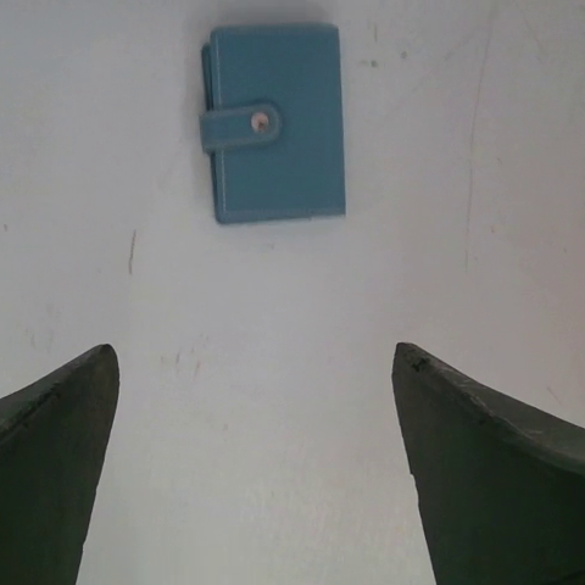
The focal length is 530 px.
how far ahead of the gripper tips is the soft blue-teal bifold card holder near x=273, y=116 along its axis -> 18 centimeters
How far apart sideways are the gripper tips and the soft blue-teal bifold card holder near x=273, y=116, and in what direction? -> Right 1 centimeter
